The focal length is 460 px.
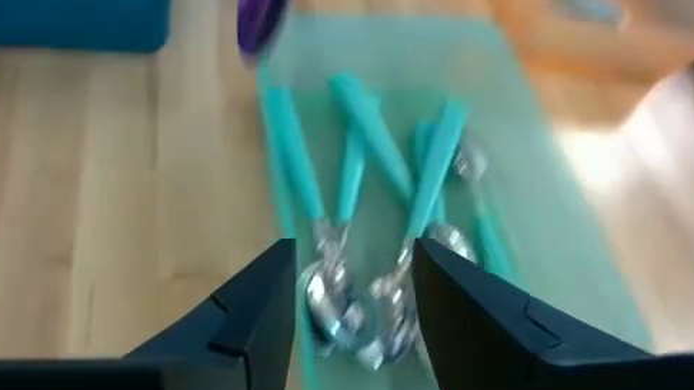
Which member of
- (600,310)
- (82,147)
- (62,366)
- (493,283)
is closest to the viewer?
(62,366)

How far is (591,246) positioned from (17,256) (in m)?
0.386

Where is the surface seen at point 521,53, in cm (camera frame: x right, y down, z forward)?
(15.8, -12.8, 42.7)

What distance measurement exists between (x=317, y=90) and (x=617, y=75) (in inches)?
11.75

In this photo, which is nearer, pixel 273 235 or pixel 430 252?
pixel 430 252

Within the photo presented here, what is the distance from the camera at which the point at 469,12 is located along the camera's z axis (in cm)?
45.7

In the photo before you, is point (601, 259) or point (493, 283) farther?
point (601, 259)

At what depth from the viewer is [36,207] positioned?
0.268 meters

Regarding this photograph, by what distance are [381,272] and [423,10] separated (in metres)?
0.269

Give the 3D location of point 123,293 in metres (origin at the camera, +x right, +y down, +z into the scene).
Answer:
(-0.128, 0.056, 0.259)

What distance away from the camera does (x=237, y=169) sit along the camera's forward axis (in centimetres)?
31.4

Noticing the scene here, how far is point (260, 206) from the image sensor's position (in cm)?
30.6

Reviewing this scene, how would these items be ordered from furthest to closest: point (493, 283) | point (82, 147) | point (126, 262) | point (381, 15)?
point (381, 15) > point (82, 147) > point (126, 262) > point (493, 283)

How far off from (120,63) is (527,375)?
1.153 feet

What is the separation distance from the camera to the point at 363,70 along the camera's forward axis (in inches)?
14.25

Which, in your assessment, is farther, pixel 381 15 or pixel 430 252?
pixel 381 15

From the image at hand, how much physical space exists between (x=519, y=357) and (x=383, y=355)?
0.700ft

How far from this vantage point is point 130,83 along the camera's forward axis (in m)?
0.325

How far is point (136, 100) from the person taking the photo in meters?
0.320

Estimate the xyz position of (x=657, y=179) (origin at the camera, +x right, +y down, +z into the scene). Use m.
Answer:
(0.266, -0.014, 0.409)

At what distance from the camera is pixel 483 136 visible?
38.3 cm

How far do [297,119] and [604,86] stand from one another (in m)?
0.306

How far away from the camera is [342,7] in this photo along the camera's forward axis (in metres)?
0.416
